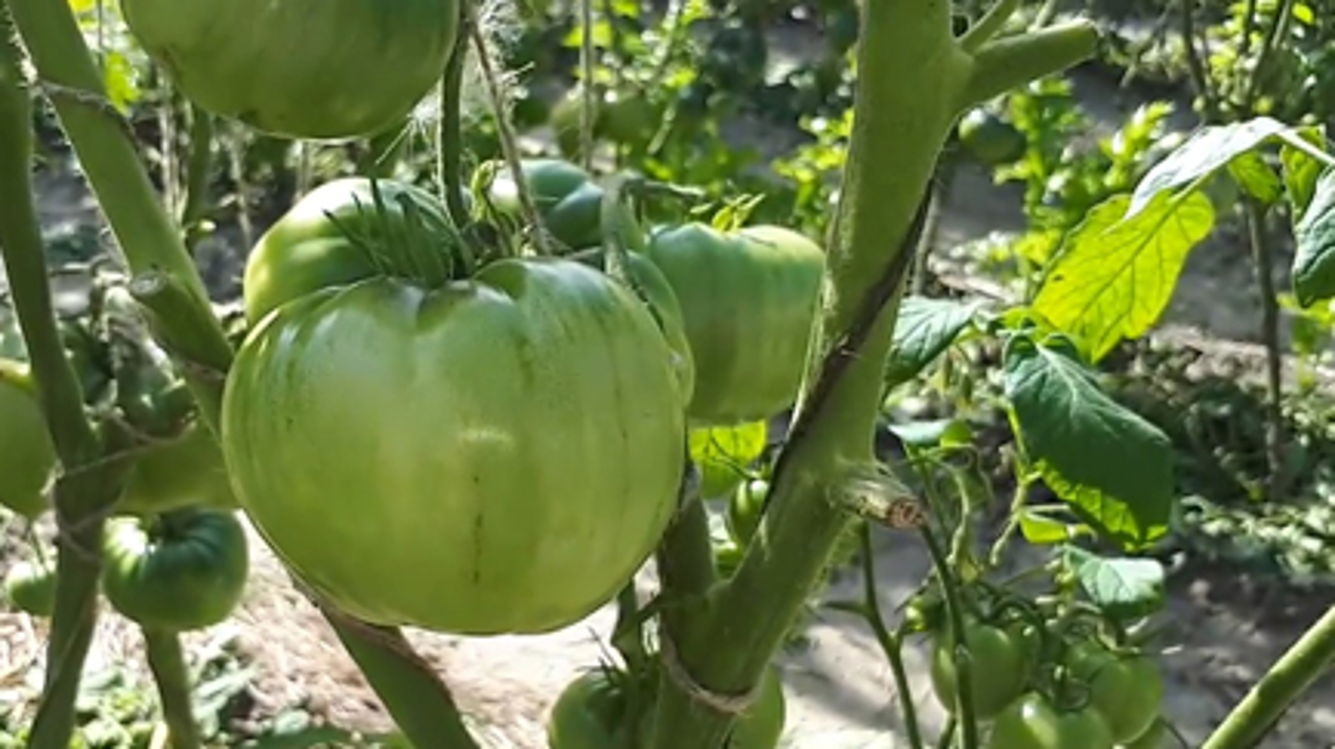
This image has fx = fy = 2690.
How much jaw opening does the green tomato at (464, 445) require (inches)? Approx. 4.3 inches.
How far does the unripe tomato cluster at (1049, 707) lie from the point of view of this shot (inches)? Approx. 40.7 inches.
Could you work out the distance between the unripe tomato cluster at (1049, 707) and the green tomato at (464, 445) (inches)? Approx. 18.2 inches.
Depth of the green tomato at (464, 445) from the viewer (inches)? Approx. 24.9 inches.
